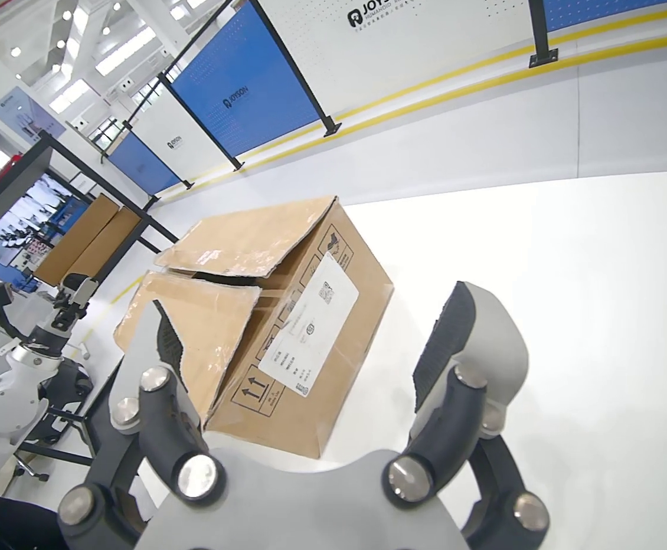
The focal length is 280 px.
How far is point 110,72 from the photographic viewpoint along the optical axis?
4051 mm

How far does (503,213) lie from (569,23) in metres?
1.916

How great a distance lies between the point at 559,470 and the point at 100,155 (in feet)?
14.515

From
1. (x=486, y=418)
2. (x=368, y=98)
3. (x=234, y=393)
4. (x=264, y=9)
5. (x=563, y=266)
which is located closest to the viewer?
(x=486, y=418)

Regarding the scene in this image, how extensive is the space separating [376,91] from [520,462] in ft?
8.084

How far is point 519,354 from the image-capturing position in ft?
0.269

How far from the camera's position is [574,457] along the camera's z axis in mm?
218

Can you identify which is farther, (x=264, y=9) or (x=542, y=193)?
(x=264, y=9)

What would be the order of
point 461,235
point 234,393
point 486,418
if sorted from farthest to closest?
1. point 461,235
2. point 234,393
3. point 486,418

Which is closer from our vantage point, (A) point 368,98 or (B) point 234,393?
(B) point 234,393

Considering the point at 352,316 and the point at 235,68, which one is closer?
the point at 352,316

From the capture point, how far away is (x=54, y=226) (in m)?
2.797

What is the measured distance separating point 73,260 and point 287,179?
5.924 ft

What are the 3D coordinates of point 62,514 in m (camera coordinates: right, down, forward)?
(-0.057, 0.051, 0.053)

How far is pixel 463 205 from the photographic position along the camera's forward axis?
0.417 m

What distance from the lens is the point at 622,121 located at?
105.8cm

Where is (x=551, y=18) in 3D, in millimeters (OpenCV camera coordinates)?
(1160, -1355, 1398)

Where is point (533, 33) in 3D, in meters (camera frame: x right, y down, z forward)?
(1.131, -1.357, 1.512)

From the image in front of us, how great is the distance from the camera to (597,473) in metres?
0.206

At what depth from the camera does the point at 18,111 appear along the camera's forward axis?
2507 millimetres

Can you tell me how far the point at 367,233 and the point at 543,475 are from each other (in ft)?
1.201

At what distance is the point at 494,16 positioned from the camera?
4.908 feet

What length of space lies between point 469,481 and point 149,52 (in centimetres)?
620.4
